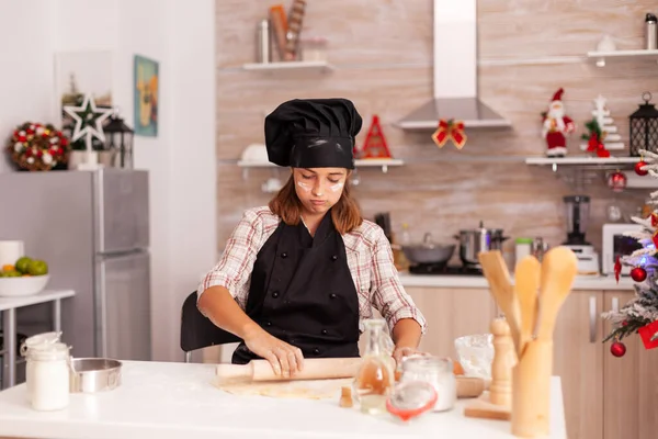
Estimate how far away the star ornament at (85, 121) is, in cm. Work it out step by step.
Edges: (62, 110), (114, 110)
Actual size: about 25.9 cm
Size in the image = 114 - 62 = 52 px
Focal length: about 900 px
Depth = focal length * actual size / size in the image = 900 * 25.9 / 52 = 448.3 cm
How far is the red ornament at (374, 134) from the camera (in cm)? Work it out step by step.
Edges: (376, 114), (376, 158)
Actual size: about 24.6 cm
Size in the image = 158 - 114 = 44 px
Depth = focal length * actual size / size in the image = 900 * 24.6 / 44 = 503.2 cm
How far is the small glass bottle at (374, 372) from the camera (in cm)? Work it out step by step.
Edges: (381, 318), (369, 414)
Actual size: about 19.5 cm
Size in the image = sqrt((381 - 369)^2 + (414 - 318)^2) = 97 px
Depth = focal length * actual size / size in the image = 900 * 19.5 / 97 = 180.9 cm
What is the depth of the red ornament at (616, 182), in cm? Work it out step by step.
Edges: (617, 170), (617, 191)
Actual size: about 10.5 cm
Size in the image = 191 - 170 = 21 px
Depth = focal length * actual size / size in the image = 900 * 10.5 / 21 = 450.0 cm
